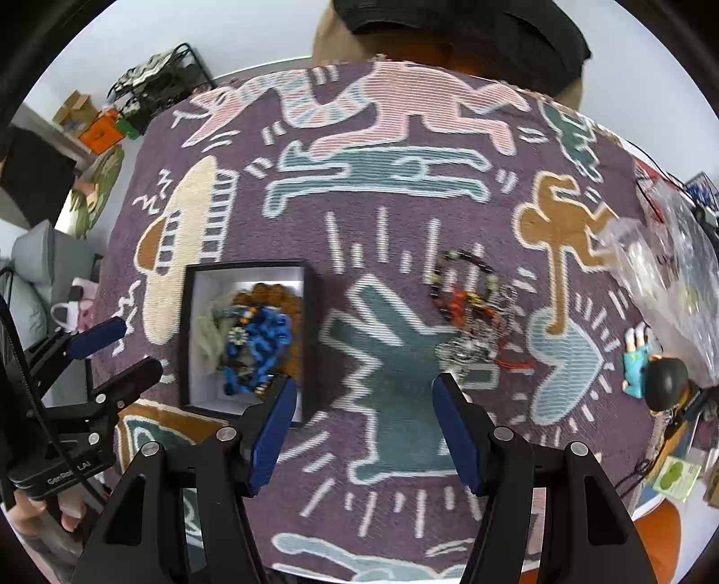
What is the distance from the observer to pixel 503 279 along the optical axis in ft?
0.758

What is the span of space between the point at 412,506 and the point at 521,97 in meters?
0.489

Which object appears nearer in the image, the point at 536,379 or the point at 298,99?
the point at 536,379

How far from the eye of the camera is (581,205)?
23.5 centimetres

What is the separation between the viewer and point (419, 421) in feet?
0.716

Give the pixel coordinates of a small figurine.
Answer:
(637,363)

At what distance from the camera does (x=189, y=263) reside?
24.7 cm

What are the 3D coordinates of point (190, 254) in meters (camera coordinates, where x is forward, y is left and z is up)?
(0.248, 0.184, 0.059)

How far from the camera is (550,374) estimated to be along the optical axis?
8.53 inches

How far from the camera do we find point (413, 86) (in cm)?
24.8

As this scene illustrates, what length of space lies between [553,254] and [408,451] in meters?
0.237

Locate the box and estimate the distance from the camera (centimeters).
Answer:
(189, 341), 18.8 centimeters

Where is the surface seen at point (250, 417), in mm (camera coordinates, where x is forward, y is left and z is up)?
(84, 39, -37)

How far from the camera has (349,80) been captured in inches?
9.88

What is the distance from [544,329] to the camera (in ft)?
0.731

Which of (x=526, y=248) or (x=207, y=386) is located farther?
(x=526, y=248)

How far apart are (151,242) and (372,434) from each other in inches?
12.76

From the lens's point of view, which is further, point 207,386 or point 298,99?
point 298,99

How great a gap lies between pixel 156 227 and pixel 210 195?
8.5 centimetres

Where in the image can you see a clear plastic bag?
(665, 274)
